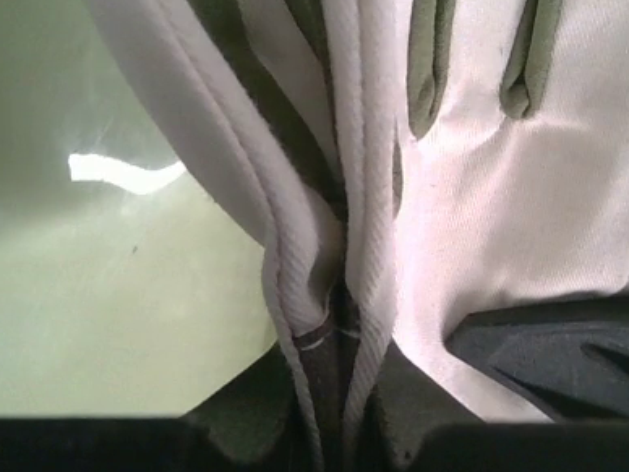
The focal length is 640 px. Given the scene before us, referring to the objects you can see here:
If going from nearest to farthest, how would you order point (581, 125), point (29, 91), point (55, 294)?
point (581, 125) < point (29, 91) < point (55, 294)

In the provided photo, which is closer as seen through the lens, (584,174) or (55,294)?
(584,174)

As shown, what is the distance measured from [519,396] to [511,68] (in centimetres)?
10.4

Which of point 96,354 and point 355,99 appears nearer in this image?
point 355,99

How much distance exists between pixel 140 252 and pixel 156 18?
0.711 feet

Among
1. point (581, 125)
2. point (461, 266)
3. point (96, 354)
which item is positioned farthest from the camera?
point (96, 354)

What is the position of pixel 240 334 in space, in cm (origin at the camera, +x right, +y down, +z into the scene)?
(-3.9, 5.2, 33.8)

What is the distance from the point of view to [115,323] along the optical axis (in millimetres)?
295

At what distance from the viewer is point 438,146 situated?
0.461ft

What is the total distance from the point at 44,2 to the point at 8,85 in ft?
0.10

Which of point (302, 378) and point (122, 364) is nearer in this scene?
point (302, 378)

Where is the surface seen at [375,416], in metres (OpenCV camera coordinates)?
(0.008, 0.023, 0.081)

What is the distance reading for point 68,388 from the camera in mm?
296

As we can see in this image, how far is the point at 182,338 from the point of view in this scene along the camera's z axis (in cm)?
31.8

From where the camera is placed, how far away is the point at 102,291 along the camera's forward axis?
284mm

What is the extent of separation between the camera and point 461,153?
14.4 centimetres

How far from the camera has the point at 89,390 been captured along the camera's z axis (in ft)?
1.00

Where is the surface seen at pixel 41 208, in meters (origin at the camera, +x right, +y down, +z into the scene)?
(-0.106, -0.011, 0.251)

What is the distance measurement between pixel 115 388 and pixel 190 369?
0.123ft

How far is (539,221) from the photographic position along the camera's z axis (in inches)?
6.23

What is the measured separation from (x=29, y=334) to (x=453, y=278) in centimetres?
19.2

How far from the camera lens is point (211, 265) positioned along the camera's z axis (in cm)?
30.9

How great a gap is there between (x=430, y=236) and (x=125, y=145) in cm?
15.2
